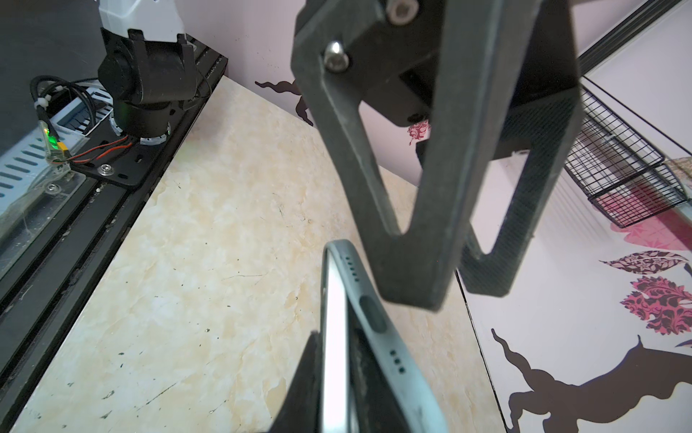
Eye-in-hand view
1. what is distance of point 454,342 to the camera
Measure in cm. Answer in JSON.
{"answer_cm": 52.3}
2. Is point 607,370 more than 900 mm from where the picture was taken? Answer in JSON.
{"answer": false}
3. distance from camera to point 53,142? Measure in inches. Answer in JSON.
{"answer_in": 11.3}
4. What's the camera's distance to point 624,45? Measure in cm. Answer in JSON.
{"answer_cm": 53.9}
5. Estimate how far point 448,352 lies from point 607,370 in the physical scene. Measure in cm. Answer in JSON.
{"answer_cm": 26.0}
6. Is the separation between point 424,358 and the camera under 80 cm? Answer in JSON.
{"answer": true}
